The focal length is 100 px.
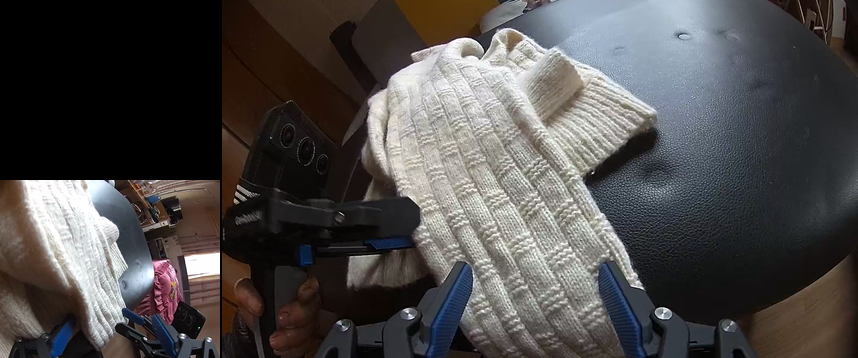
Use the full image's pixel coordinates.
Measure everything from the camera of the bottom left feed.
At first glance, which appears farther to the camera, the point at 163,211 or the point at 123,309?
the point at 163,211

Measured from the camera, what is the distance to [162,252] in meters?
2.39

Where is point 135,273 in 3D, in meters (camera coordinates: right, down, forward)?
(0.094, 0.014, 0.373)

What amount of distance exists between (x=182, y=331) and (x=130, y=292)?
7.75 inches

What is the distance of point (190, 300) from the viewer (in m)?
2.19

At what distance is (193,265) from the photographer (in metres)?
2.13

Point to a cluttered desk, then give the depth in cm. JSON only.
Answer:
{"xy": [148, 199], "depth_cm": 138.0}

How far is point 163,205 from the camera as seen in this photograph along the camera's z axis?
5.284ft

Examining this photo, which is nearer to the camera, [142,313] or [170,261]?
[142,313]

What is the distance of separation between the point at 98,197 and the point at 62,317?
1.174 ft

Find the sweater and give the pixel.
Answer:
(54,242)

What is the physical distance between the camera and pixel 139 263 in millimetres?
421

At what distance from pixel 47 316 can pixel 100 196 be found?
385 mm

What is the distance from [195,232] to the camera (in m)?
1.99

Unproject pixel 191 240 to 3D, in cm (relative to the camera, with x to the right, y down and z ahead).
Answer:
(215.7, -86.2, 208.2)

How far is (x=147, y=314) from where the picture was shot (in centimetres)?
88.1

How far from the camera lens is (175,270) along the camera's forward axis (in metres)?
2.34

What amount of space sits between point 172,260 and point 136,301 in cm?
258.0

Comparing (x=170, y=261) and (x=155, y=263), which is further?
(x=170, y=261)

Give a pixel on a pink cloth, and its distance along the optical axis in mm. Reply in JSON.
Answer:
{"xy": [164, 287], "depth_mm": 852}
